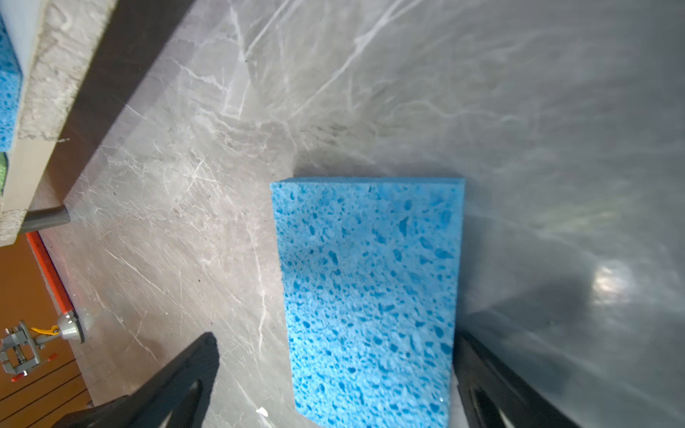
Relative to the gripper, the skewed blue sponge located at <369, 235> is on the right.
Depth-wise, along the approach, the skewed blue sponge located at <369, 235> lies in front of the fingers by 15 millimetres.
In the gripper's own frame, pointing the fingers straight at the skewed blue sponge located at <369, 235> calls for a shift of 12 millimetres right and 39 millimetres up.
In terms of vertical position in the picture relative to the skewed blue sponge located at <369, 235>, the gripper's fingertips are further down.
